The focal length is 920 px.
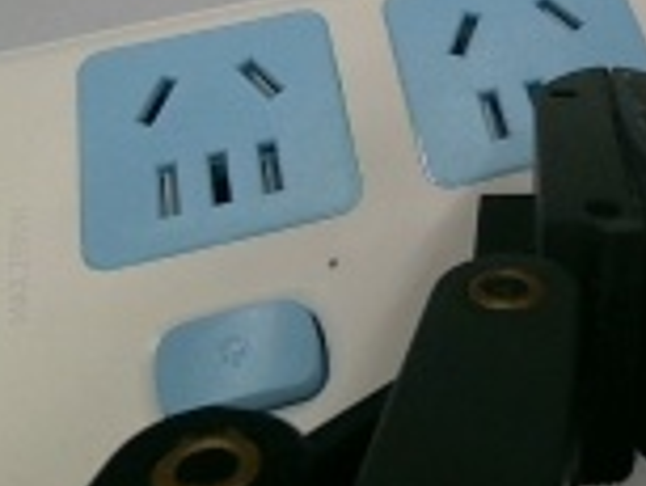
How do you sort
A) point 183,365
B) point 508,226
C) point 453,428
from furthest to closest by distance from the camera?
point 183,365
point 508,226
point 453,428

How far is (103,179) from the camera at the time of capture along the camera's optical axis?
4.94 inches

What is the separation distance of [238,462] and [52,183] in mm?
70

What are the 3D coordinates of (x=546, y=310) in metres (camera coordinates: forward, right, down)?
(0.070, 0.017, 0.005)

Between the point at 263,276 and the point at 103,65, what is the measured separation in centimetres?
4.2

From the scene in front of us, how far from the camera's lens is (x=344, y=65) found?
0.414ft

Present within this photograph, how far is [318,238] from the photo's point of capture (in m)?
0.115

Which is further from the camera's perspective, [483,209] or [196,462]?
[483,209]

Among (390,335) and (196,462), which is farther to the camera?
(390,335)

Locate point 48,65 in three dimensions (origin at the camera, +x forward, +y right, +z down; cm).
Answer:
(13.7, -3.7, -2.5)

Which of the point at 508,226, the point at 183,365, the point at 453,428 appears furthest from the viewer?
the point at 183,365

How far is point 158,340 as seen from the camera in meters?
0.113

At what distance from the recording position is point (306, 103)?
0.124 meters

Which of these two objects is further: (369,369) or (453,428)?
(369,369)

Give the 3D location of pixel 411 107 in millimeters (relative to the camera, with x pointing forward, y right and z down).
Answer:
(120, 12, -18)

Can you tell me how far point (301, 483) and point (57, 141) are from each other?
3.10 inches

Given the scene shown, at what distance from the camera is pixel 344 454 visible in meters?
0.071

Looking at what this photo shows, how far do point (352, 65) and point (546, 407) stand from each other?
2.93 inches

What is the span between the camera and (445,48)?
123 millimetres

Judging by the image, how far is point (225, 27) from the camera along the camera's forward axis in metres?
0.133

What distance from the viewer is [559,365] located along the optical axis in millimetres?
65

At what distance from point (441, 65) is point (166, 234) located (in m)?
0.041

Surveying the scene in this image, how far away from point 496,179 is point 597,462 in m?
0.043
